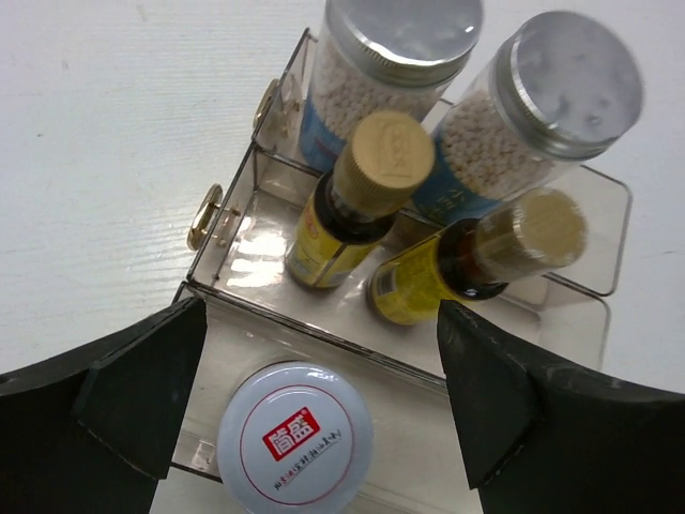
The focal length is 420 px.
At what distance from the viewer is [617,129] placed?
0.152 metres

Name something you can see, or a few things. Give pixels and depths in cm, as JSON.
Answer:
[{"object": "red label", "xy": [294, 439], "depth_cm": 16.1}]

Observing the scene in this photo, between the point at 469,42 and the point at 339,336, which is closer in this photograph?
the point at 469,42

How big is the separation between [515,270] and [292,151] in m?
0.171

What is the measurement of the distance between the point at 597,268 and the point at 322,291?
0.598 feet

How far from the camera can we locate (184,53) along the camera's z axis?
0.960 ft

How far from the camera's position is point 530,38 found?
0.154 m

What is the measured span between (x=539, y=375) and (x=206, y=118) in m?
0.270

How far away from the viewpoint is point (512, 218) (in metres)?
0.136

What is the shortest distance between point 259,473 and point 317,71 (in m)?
0.164

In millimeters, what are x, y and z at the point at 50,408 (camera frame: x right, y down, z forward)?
(-49, 26, 72)

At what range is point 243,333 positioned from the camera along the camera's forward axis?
260mm

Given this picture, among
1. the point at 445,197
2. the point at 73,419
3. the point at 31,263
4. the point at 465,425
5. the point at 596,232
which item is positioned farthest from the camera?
the point at 596,232

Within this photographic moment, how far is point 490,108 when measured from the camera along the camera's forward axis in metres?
0.163

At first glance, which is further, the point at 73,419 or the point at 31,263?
the point at 31,263

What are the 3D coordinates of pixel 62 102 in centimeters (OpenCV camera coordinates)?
(-17.6, -10.3, 26.9)

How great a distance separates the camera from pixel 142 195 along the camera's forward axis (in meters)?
0.267

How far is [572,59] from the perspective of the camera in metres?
0.154
